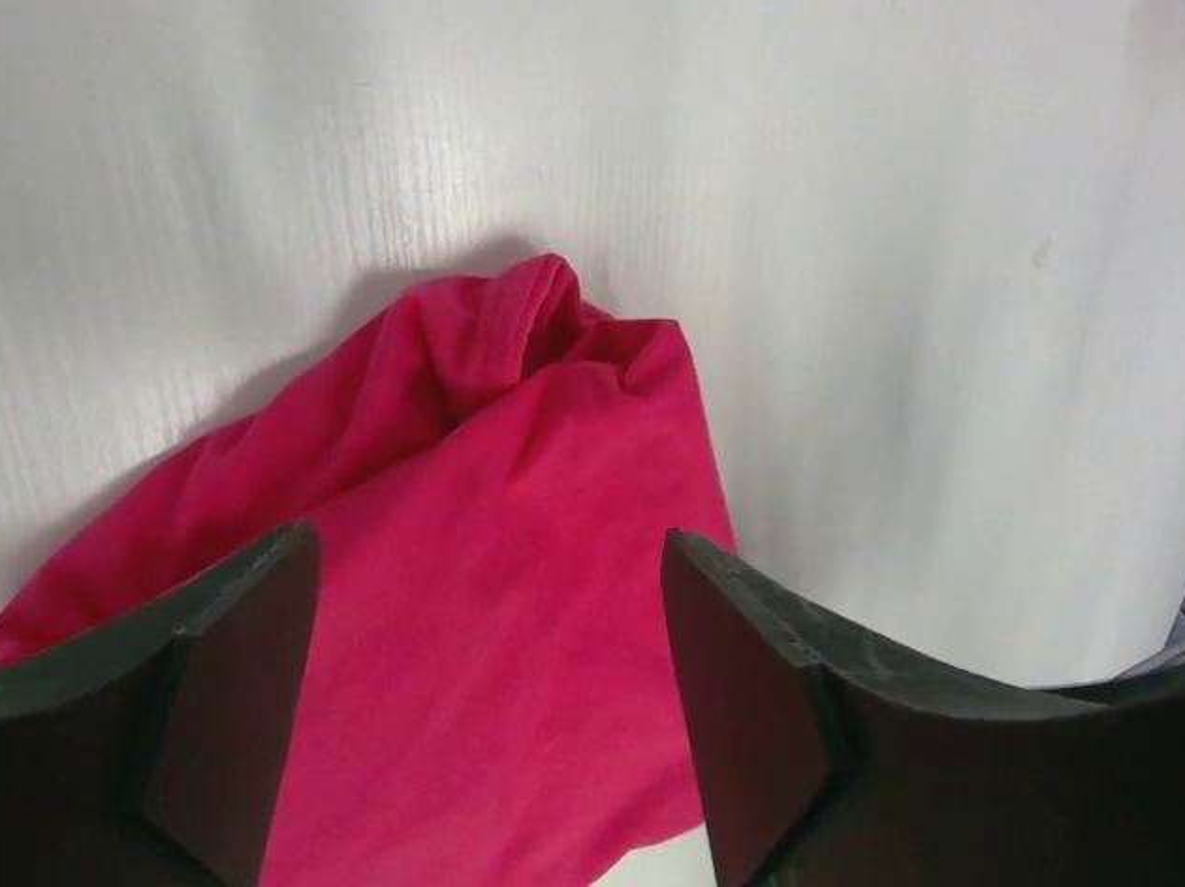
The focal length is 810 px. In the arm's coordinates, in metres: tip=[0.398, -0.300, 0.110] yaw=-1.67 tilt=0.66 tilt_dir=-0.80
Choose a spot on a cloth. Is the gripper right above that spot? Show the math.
Cloth: pixel (482, 446)
Going straight down, the gripper lands at: (372, 424)
Error right in the picture ≈ 0.025 m
Error up in the picture ≈ -0.006 m
Picture right, in the arm's axes = (cos(yaw), sin(yaw)) = (cos(-1.67), sin(-1.67)) = (-0.099, -0.995)
Picture up, in the arm's axes = (-sin(yaw), cos(yaw)) = (0.995, -0.099)
Move = error right × picture right + error up × picture up = 0.025 × (-0.099, -0.995) + (-0.006) × (0.995, -0.099) = (-0.008, -0.024) m
Target = tip + move = (0.398, -0.300) + (-0.008, -0.024) = (0.390, -0.324) m
Length of the move = √((-0.008)² + (-0.024)²) = 0.025 m
Lined up (within 0.02 m)? 0.025 ≥ 0.02, so no
